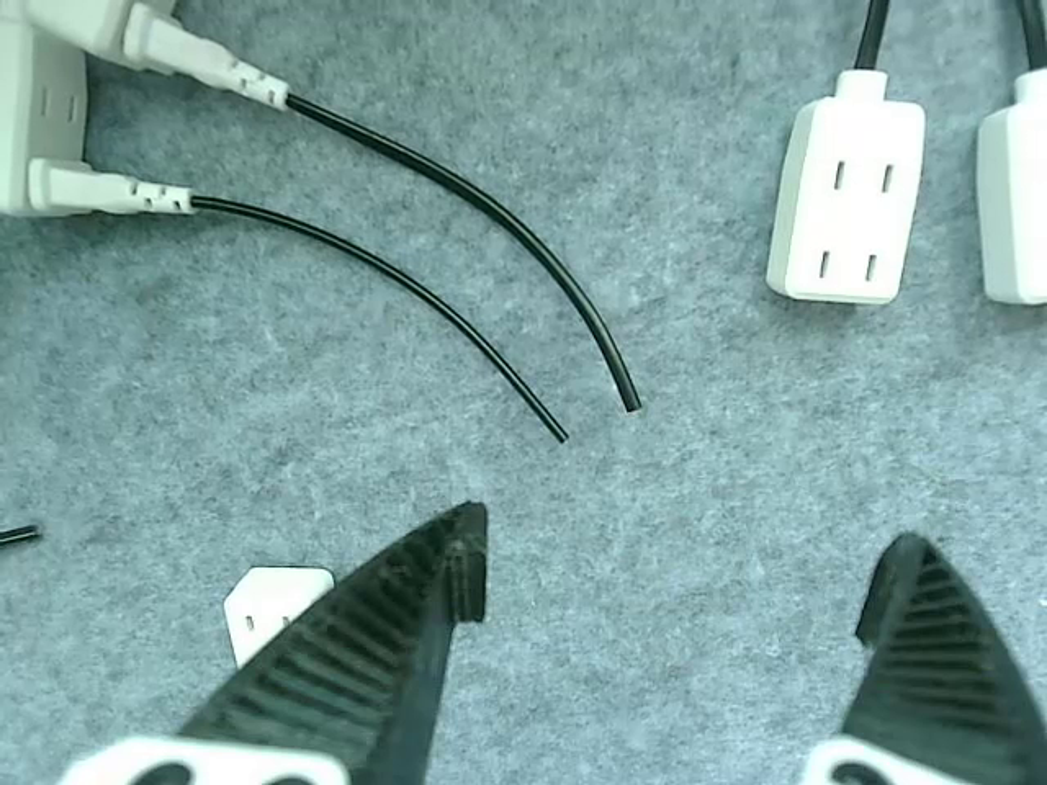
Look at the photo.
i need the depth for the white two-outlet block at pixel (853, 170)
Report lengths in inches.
7 in.
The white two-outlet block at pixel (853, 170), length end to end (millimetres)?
57 mm.
